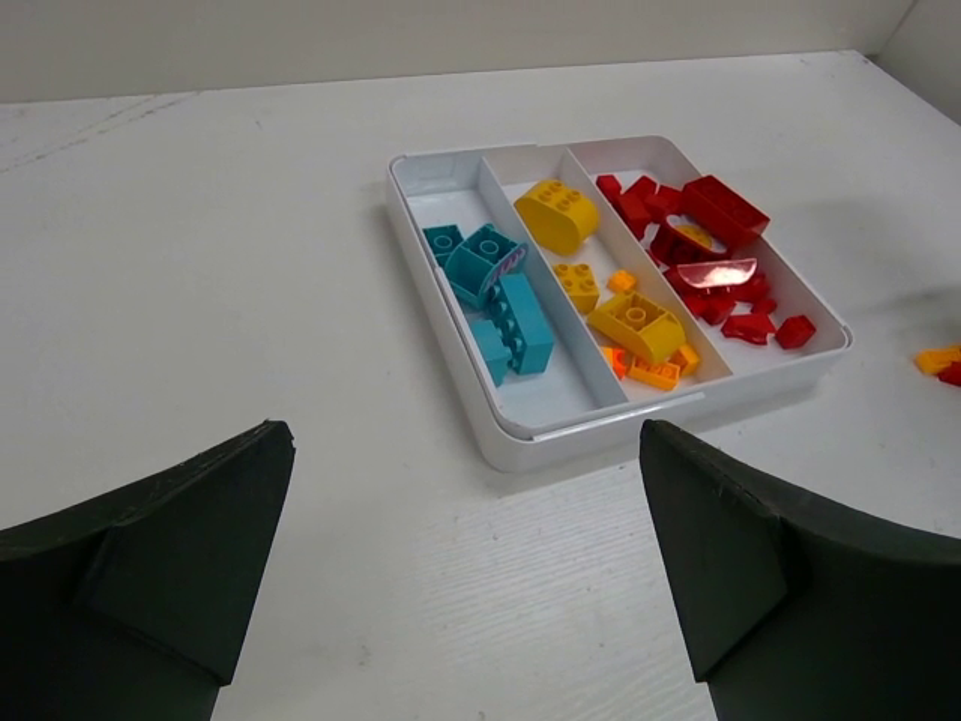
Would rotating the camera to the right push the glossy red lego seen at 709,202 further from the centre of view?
no
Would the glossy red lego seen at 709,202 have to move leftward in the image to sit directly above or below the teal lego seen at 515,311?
yes
